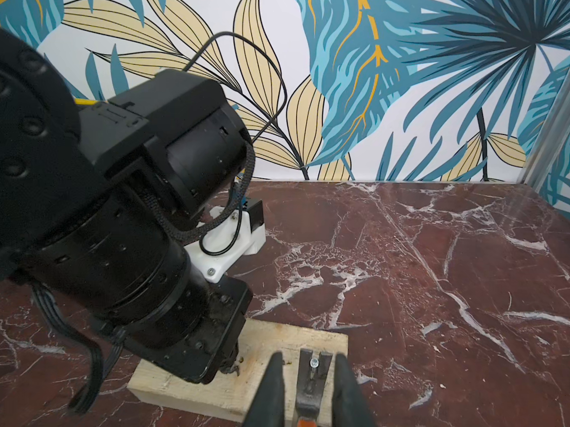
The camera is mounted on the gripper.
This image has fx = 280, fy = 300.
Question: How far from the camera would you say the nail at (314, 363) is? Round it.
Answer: 3 inches

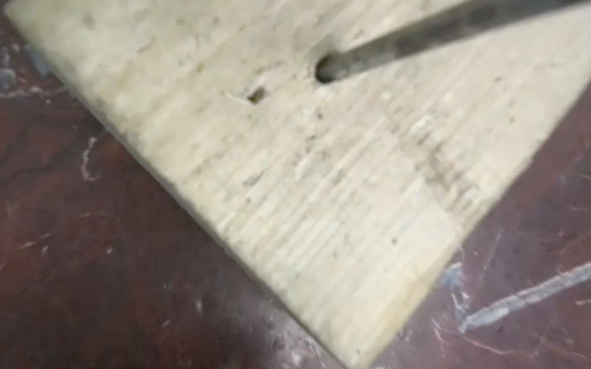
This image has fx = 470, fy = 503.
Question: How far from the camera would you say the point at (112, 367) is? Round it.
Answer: 4 inches

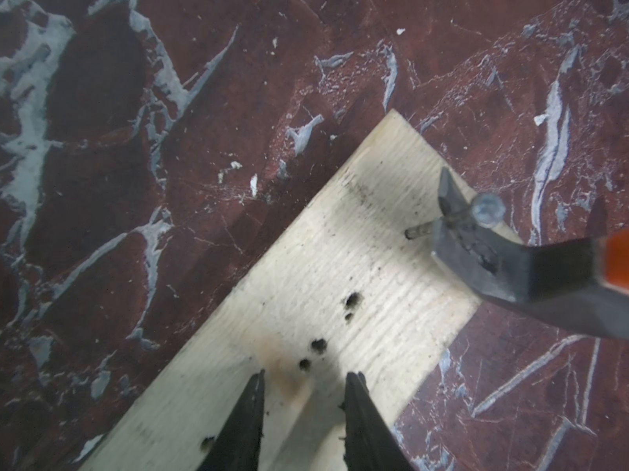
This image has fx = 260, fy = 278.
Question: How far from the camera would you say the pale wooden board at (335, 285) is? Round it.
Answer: 4 inches

